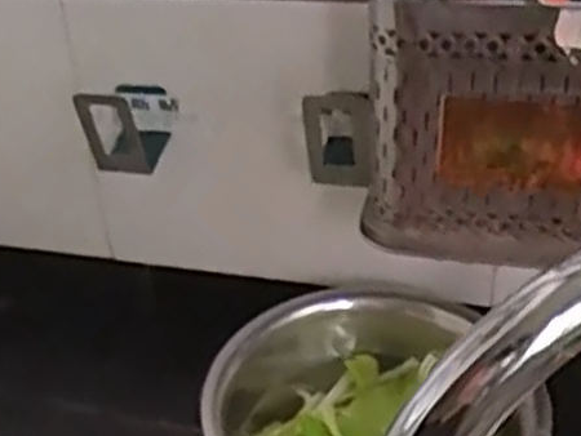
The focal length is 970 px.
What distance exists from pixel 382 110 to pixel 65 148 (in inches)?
11.59

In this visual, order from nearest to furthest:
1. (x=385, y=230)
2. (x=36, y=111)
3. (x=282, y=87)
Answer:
1. (x=385, y=230)
2. (x=282, y=87)
3. (x=36, y=111)

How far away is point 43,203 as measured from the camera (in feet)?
2.512

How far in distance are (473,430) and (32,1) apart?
494 mm

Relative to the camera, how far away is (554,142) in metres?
0.528

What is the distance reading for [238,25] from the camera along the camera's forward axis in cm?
64.1

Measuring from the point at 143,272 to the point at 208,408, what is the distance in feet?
0.590

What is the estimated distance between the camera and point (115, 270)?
780mm

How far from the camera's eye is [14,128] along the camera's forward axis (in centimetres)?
73.9

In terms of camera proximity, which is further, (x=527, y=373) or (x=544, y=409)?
(x=544, y=409)

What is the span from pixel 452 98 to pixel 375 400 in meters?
0.251

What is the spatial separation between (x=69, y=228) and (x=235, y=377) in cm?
19.6

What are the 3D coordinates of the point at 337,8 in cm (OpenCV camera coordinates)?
(2.9, -12.9, 59.7)

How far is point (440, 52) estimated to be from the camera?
52.0 cm

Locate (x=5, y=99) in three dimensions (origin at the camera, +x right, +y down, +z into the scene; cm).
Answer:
(-21.7, -9.0, 72.3)

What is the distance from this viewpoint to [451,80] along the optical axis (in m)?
0.525

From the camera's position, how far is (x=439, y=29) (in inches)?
20.45

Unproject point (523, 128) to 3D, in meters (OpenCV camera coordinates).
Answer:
(0.124, -0.048, 0.528)

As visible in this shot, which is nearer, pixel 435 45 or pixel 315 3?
pixel 435 45

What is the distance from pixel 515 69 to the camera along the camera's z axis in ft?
1.693

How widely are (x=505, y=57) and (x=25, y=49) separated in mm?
351

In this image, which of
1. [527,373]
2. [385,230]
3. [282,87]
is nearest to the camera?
[527,373]
